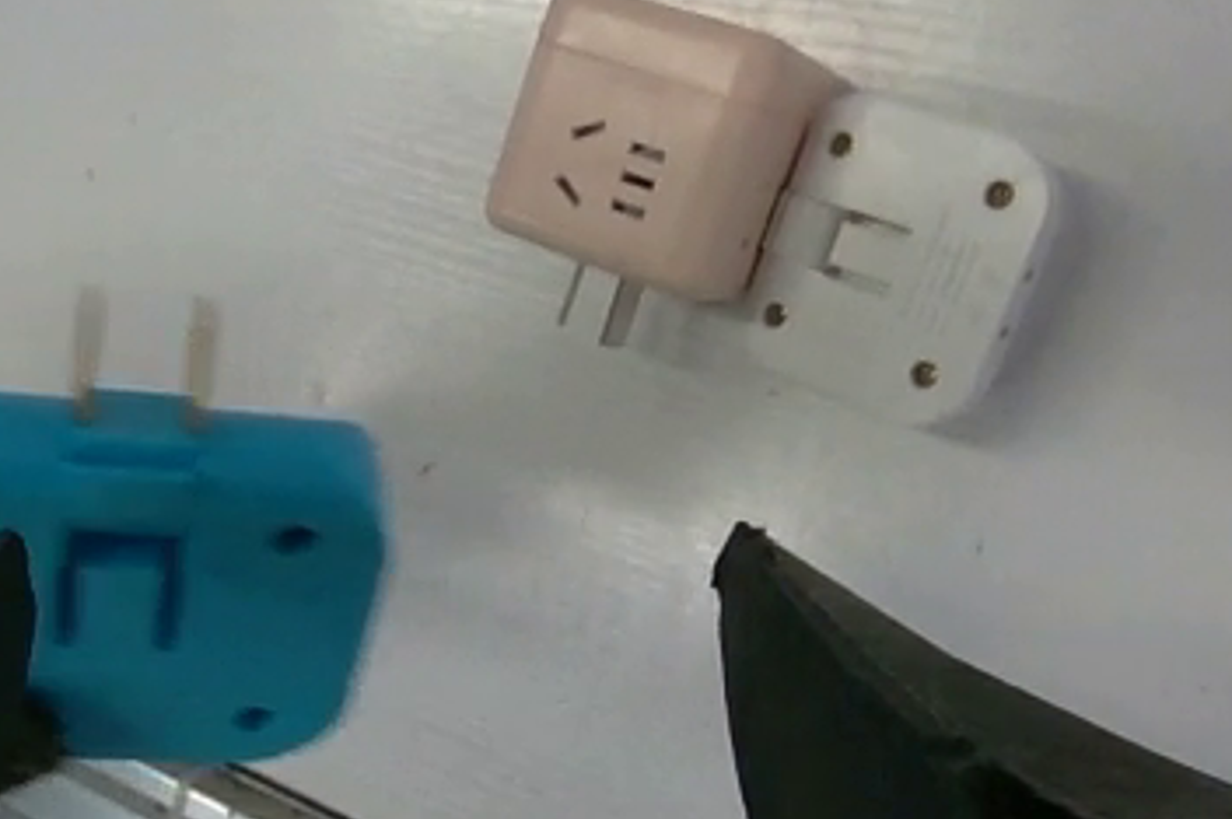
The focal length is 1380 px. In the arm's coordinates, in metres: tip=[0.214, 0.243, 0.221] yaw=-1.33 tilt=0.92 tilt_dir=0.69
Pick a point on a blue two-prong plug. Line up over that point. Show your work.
Blue two-prong plug: pixel (204, 547)
Where the gripper would land: (841, 412)
Error right in the image ≈ -0.025 m
Error up in the image ≈ 0.000 m
Image right, in the arm's axes = (cos(yaw), sin(yaw)) = (cos(-1.33), sin(-1.33)) = (0.238, -0.971)
Image up, in the arm's axes = (-sin(yaw), cos(yaw)) = (0.971, 0.238)
Move = error right × image right + error up × image up = -0.025 × (0.238, -0.971) + 0.000 × (0.971, 0.238) = (-0.006, 0.024) m
Goal = tip + move = (0.214, 0.243) + (-0.006, 0.024) = (0.208, 0.267) m
Length of the move = √((-0.006)² + 0.024²) = 0.025 m
Lined up before the move (within 0.02 m)? 0.025 ≥ 0.02, so no
